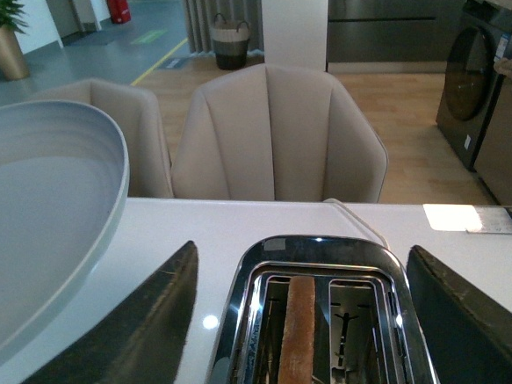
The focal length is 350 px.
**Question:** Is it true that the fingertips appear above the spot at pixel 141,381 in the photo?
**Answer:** Yep.

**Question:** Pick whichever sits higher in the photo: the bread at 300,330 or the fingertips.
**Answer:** In the photo, the fingertips appear higher than the bread at 300,330.

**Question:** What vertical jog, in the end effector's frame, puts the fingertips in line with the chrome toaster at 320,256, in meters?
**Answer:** Shift 0.145 meters down.

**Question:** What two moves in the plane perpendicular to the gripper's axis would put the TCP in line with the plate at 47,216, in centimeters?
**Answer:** You'd move 14.6 centimeters to the left and 5.6 centimeters down.

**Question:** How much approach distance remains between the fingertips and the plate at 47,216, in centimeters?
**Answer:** 9.3 centimeters.

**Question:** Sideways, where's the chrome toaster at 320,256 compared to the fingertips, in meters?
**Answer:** Something like 0.032 meters to the right.

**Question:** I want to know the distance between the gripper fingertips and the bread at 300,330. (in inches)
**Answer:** 4.9 inches from the fingertips.

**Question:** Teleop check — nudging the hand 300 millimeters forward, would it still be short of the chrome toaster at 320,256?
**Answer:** Nope

